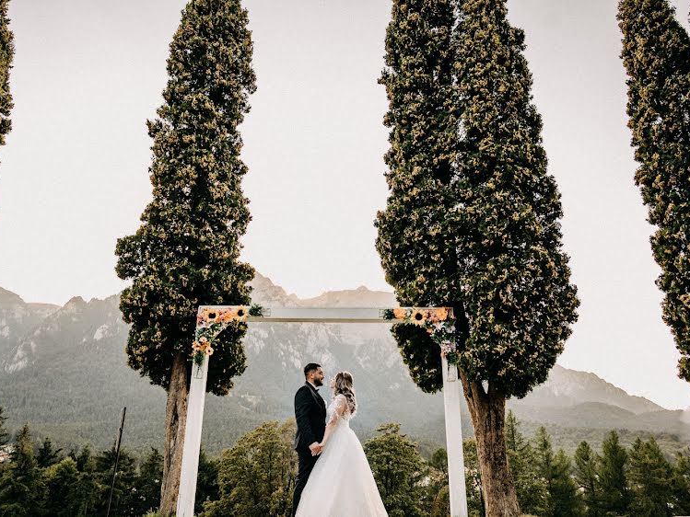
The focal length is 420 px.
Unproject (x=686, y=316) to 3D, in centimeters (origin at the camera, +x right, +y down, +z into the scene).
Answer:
(685, 117, 877)

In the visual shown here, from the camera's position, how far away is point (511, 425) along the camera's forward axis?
113 feet

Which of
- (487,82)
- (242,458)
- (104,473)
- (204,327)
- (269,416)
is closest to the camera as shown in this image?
(204,327)

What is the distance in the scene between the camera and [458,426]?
7.74 metres

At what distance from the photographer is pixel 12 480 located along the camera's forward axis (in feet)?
104

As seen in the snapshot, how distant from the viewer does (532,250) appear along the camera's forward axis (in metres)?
8.91

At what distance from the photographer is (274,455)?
28.8 meters

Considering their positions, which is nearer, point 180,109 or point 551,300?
point 551,300

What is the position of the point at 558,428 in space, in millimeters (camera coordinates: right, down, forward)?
(35453, 28252, 71719)

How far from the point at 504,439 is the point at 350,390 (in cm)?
450

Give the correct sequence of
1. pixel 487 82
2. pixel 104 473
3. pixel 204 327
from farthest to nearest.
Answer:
pixel 104 473 → pixel 487 82 → pixel 204 327

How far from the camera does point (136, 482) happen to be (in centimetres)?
3257

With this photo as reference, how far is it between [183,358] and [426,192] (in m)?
6.86

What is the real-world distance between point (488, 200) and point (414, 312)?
3.02 m

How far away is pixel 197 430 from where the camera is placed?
755 cm

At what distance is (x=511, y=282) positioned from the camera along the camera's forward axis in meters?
8.72

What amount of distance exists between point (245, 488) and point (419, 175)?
25.0 meters

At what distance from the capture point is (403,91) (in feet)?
37.7

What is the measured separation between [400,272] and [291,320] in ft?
10.5

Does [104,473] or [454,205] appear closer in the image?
[454,205]

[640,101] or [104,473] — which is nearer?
[640,101]

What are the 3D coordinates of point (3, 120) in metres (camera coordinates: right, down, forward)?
(-9.51, -3.86, 11.35)

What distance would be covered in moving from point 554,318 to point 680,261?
2.88 m
